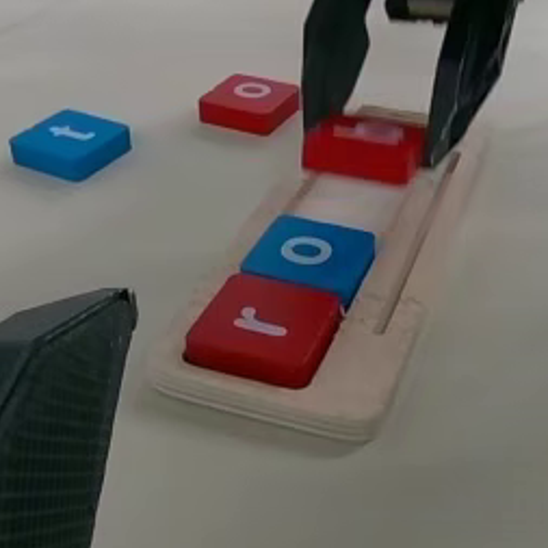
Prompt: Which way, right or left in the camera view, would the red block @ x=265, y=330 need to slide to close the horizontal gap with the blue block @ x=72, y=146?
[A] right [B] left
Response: [B] left

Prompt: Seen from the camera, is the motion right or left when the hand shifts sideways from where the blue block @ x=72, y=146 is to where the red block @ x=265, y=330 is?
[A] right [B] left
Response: [A] right

